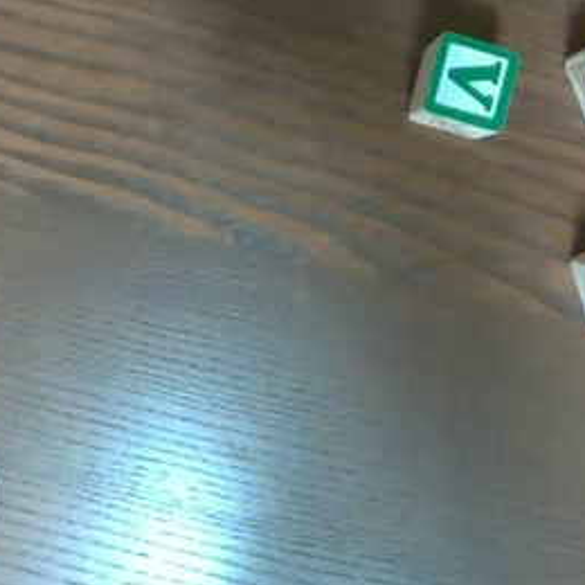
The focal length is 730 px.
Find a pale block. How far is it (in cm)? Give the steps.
Position in the image: (466, 82)
Edge pixels: (420, 73), (509, 99)
Size in the image = √((509 - 420)² + (99 - 73)²) = 93 px
True size ≈ 3.3 cm
Depth = focal length · true size / size in the image = 730 · 3.3 / 93 = 25.9 cm
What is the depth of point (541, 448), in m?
0.298
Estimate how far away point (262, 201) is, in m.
0.289
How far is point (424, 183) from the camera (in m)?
0.293
